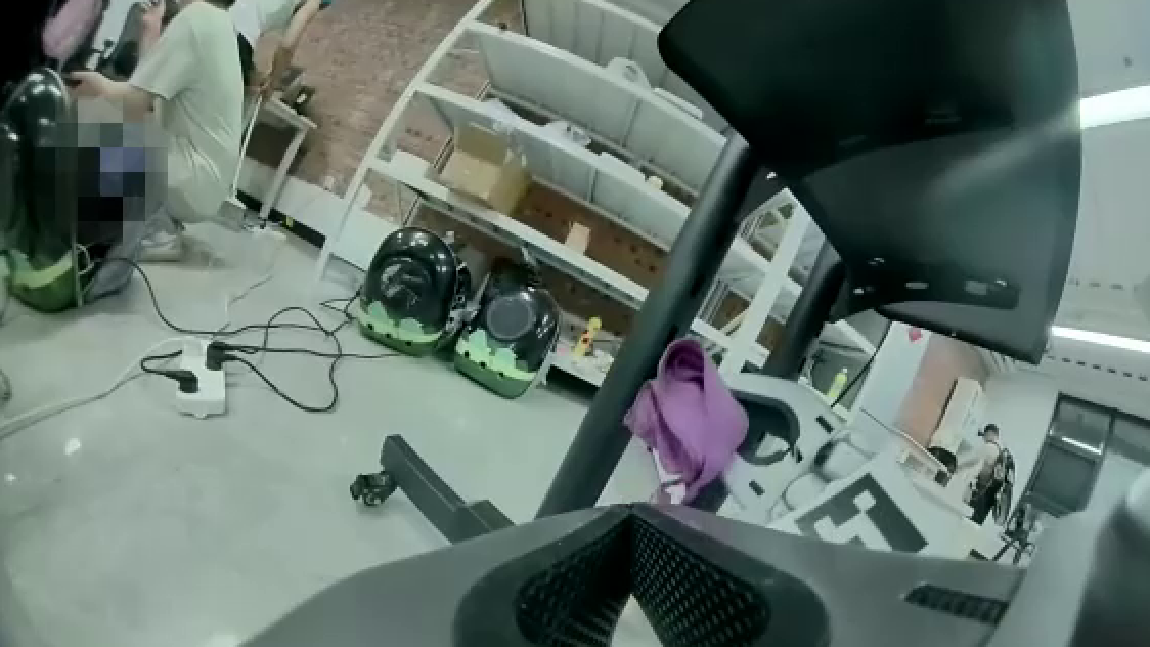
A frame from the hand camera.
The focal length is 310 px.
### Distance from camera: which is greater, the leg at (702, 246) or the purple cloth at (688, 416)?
That's the leg.

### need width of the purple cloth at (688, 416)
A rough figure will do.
roughly 7 centimetres

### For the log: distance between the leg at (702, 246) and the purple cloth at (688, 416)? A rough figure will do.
Just about 15 centimetres.

